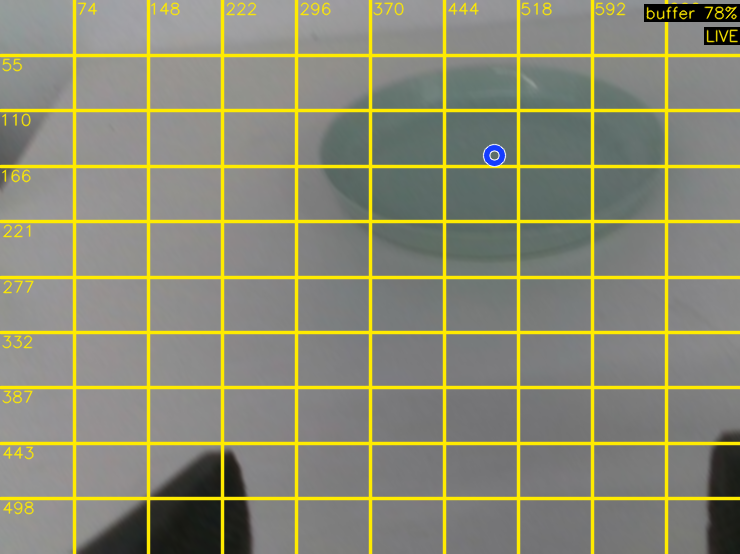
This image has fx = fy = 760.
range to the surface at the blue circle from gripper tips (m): 0.337
